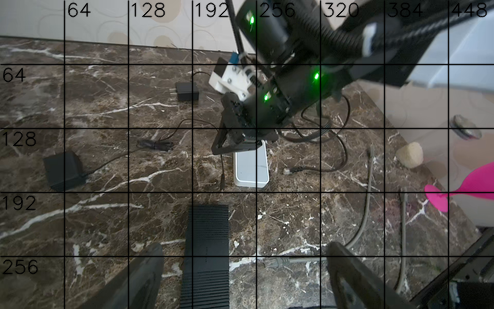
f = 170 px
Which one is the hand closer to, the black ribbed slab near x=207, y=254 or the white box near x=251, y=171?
The nearer one: the black ribbed slab.
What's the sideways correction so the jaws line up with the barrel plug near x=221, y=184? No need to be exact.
I'd say 4 cm left.
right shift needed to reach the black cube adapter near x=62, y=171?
no
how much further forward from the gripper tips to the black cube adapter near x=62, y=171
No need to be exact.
Something like 16 cm.
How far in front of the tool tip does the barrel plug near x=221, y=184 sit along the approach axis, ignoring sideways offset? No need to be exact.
Estimated 22 cm.
